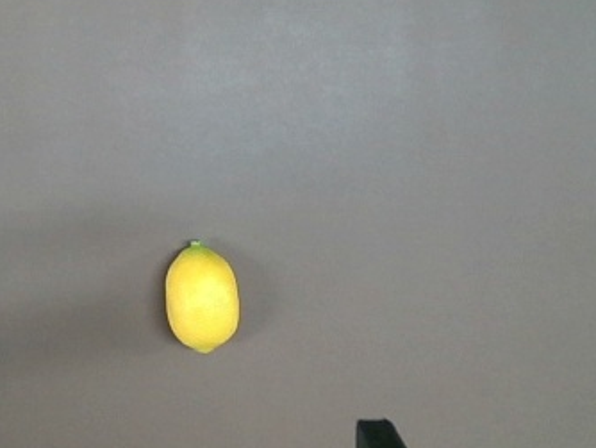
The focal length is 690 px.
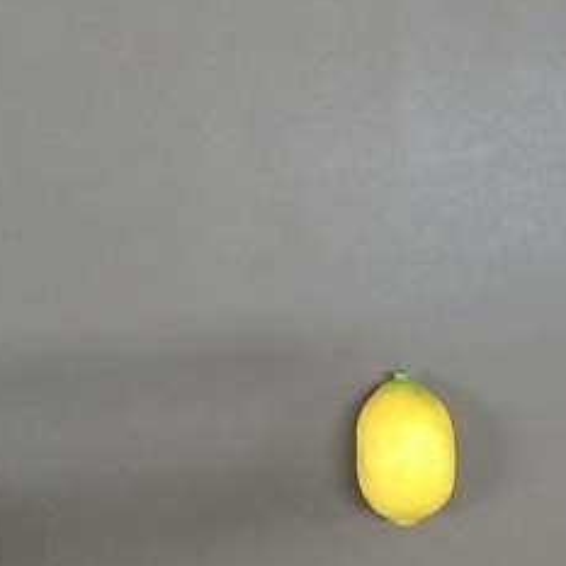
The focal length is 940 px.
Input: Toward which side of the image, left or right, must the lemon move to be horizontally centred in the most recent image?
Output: left
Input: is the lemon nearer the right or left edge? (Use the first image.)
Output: left
